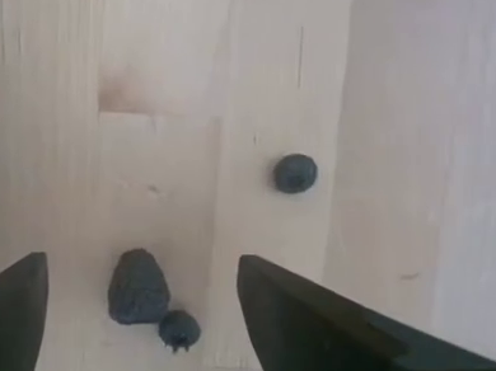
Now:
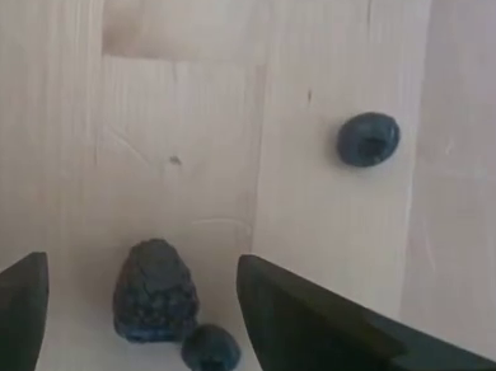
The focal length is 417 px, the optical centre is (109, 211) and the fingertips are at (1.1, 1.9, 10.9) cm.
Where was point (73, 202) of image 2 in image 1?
[77, 222]
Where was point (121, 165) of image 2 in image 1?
[113, 193]
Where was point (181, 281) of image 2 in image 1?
[156, 278]
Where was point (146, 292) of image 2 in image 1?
[131, 287]
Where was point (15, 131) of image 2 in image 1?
[33, 168]
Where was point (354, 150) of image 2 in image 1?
[285, 181]
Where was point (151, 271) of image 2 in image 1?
[135, 271]
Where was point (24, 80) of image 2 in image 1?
[40, 130]
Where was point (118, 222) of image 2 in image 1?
[111, 236]
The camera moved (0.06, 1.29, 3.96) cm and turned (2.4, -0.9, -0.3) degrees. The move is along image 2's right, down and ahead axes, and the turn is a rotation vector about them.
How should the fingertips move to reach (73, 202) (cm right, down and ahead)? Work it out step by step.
Match in image 1: (77, 222)
Lens distortion: small
Without the rotation = (77, 222) rotated by (-2.4, 0.9, 0.3) degrees = (83, 239)
Shift in y = 239 − 202 = 37 px
Pixels from centre = 239 − 211 = 28 px
Depth = (focal length × move down − pixels from centre × move ahead) / shift = (417 × 1.29 − 28 × 3.96) / 37 = (537.93 − 110.88) / 37 = 427.05 / 37 = 11.5 cm
Right of the camera = (x − centre x) × depth / focal length = (73 − 109) × 11.5 / 417 = -1.0 cm
Down from the camera = (y − centre y) × depth / focal length = (202 − 211) × 11.5 / 417 = -0.2 cm
Offset = (right, down, depth) − fingertips = (-1.0, -0.2, 11.5) − (1.1, 1.9, 10.9) = (-2.1, -2.1, 0.6) cm
Between the fingers? maybe
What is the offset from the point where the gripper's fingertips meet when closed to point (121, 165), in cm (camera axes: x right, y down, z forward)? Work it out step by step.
Match in image 1: (113, 193)
Lens distortion: small
Without the rotation = (113, 193) rotated by (-2.4, 0.9, 0.3) degrees = (120, 211)
Shift in y = 211 − 165 = 46 px
Pixels from centre = 211 − 211 = 0 px
Depth = (focal length × move down − pixels from centre × move ahead) / shift = (417 × 1.29 − 0 × 3.96) / 46 = (537.93 − 0) / 46 = 537.93 / 46 = 11.7 cm
Right of the camera = (x − centre x) × depth / focal length = (121 − 109) × 11.7 / 417 = 0.3 cm
Down from the camera = (y − centre y) × depth / focal length = (165 − 211) × 11.7 / 417 = -1.3 cm
Offset = (right, down, depth) − fingertips = (0.3, -1.3, 11.7) − (1.1, 1.9, 10.9) = (-0.8, -3.2, 0.8) cm
Between the fingers? no
